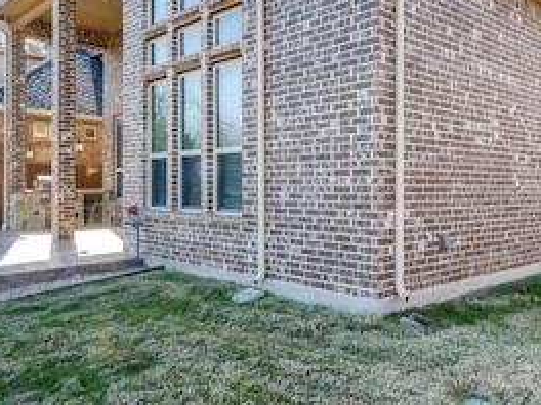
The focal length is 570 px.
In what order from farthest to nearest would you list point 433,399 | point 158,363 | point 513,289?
point 513,289, point 158,363, point 433,399

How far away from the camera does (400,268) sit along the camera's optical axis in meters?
5.32

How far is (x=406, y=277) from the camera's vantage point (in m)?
5.40

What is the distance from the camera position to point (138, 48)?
814cm

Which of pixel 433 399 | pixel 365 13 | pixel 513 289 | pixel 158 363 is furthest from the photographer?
pixel 513 289

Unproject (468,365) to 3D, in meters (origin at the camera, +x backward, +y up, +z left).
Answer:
(-4.04, -1.18, -1.45)

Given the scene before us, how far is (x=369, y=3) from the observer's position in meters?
5.01

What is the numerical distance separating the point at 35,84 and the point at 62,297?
12.7 metres

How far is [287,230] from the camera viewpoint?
5.90 m

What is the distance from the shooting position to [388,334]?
4.69 meters

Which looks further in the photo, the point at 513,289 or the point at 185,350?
the point at 513,289

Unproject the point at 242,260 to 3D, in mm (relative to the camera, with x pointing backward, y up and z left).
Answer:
(-6431, -645, 280)

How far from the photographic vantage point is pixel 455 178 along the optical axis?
5990 millimetres

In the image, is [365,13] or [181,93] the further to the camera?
[181,93]

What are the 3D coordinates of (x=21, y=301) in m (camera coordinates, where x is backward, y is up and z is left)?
(-6.39, -1.06, 2.65)

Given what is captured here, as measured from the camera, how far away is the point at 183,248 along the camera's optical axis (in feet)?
24.1

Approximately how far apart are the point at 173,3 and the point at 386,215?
431cm

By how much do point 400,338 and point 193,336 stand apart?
1.71 m

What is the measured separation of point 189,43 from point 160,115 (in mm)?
1091

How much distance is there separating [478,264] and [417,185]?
1.62m

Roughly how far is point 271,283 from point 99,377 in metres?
2.30

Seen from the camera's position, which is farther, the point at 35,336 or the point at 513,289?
the point at 513,289

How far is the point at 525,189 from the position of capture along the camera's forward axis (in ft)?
23.6
